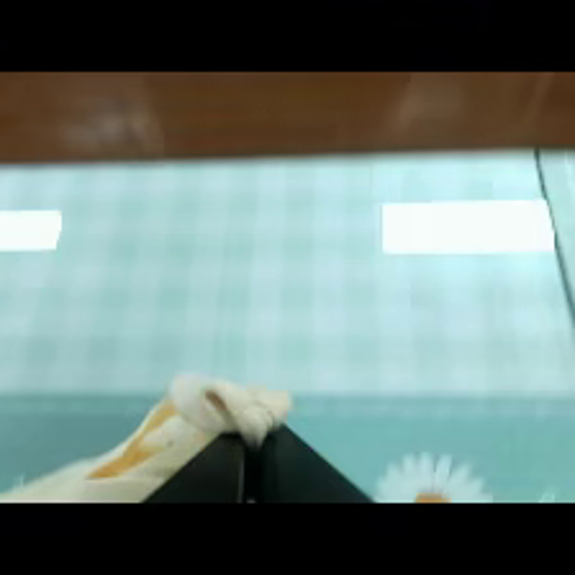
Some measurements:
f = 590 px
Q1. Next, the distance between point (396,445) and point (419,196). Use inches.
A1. 13.6 inches

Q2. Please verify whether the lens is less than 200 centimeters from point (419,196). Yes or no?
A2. yes

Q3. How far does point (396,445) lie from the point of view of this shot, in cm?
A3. 63.7 centimeters

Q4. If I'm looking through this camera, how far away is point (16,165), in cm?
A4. 88.6 centimeters

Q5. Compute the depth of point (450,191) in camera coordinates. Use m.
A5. 0.791 meters

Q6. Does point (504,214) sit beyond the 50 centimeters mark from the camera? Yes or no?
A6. yes

